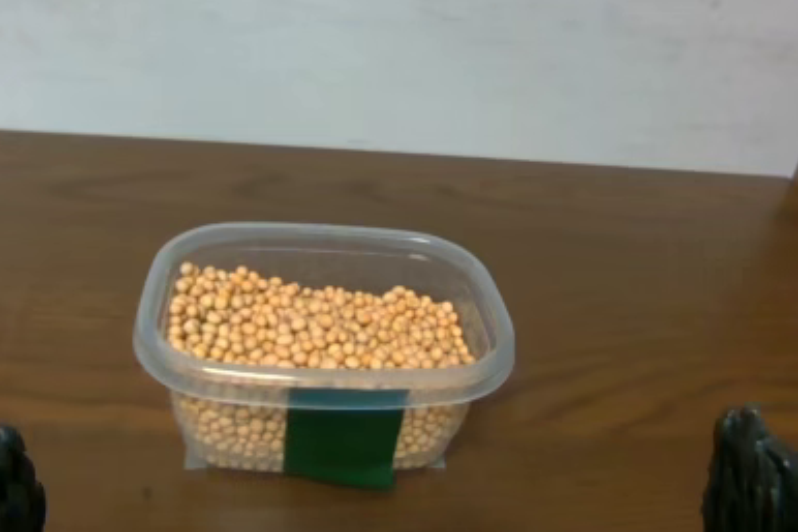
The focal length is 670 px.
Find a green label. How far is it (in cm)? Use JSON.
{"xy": [344, 423], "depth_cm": 26.9}
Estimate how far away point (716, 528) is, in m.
0.09
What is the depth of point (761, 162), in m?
0.68
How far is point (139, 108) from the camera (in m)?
0.58
